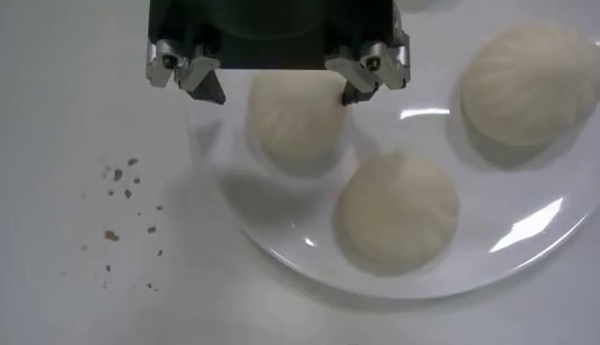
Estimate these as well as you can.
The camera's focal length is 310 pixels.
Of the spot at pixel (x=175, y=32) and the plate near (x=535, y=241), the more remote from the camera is the plate near (x=535, y=241).
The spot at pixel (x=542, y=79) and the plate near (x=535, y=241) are 103 mm apart.
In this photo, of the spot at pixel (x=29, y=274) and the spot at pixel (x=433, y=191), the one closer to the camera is the spot at pixel (x=433, y=191).
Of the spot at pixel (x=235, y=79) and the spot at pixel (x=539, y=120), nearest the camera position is the spot at pixel (x=539, y=120).
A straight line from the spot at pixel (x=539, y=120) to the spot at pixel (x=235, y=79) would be 217 mm long.
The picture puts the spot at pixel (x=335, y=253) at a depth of 228 mm.
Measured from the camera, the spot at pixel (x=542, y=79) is 184 mm away.
